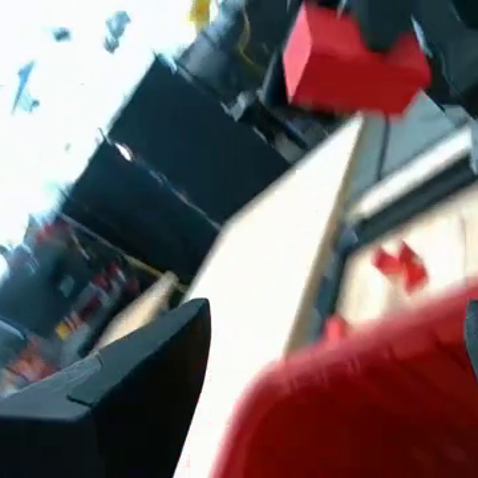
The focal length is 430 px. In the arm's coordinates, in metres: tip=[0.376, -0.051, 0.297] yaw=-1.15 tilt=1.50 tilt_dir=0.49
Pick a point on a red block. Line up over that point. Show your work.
Red block: at (344, 79)
Where the gripper would land: right of the picture
Offset right in the picture ≈ 0.040 m (as if seen from straight overhead; perspective puts the point's pixel left of the landing spot)
Offset up in the picture ≈ 0.118 m
Picture right, in the arm's axes = (cos(yaw), sin(yaw)) = (cos(-1.15), sin(-1.15)) = (0.408, -0.913)
Picture up, in the arm's axes = (-sin(yaw), cos(yaw)) = (0.913, 0.408)
Move = offset right · picture right + offset up · picture up = 0.040 · (0.408, -0.913) + 0.118 · (0.913, 0.408) = (0.124, 0.012) m
Target = tip + move = (0.376, -0.051) + (0.124, 0.012) = (0.500, -0.039) m
Distance to move = √(0.124² + 0.012²) = 0.125 m
Lined up already (within 0.02 m)? 0.125 ≥ 0.02, so no
